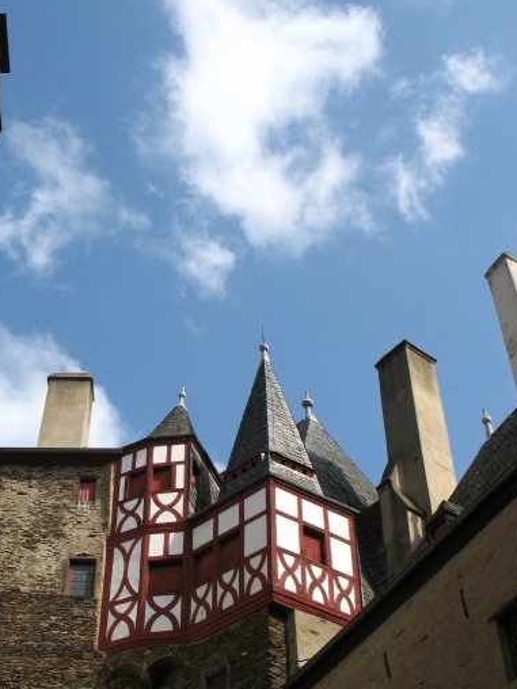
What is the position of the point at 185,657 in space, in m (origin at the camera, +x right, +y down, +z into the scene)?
(-1.43, 6.11, 20.52)

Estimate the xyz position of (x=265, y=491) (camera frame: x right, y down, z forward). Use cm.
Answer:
(14, 308, 2208)

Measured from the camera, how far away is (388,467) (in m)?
24.1

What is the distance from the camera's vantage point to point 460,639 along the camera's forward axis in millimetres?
13781

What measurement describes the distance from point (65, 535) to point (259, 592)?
5.43 meters

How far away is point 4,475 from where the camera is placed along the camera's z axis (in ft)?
80.8

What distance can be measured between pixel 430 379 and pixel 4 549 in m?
10.7

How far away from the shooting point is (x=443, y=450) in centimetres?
2401

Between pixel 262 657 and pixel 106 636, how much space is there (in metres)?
4.02

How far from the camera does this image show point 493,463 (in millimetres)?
19936

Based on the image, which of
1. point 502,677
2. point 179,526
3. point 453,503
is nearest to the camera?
point 502,677

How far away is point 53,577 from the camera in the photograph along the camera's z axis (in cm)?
2256

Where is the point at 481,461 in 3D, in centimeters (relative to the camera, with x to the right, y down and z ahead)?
(442, 233, 2108)

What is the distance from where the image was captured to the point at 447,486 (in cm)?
2324

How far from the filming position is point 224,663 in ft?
64.6

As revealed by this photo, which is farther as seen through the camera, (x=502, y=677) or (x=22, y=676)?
(x=22, y=676)

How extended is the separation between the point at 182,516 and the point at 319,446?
21.4 ft

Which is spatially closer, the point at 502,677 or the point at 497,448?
the point at 502,677

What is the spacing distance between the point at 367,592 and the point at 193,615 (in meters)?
3.77

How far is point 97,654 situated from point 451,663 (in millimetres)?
9638

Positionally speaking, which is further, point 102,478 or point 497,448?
point 102,478

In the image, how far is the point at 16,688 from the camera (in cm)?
2026

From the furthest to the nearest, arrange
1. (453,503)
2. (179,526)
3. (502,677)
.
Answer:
(179,526) > (453,503) > (502,677)
